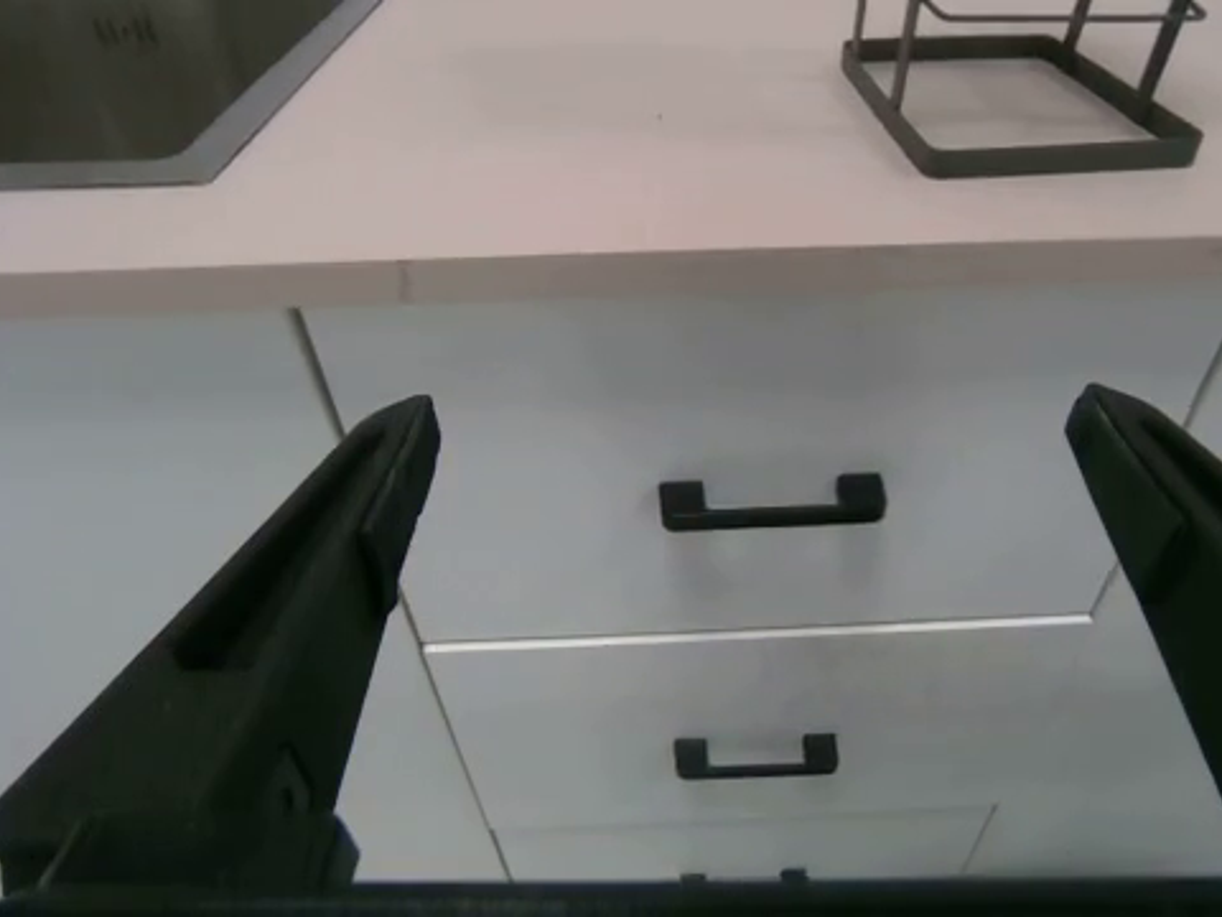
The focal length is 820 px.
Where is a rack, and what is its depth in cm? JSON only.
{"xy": [1164, 151], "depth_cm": 31.5}
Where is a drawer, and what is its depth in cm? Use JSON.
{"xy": [757, 398], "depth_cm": 33.2}
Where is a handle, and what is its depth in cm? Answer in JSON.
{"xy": [859, 487], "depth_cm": 36.3}
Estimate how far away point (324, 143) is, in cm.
33.7
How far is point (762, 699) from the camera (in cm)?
48.7
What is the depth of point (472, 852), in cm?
62.4
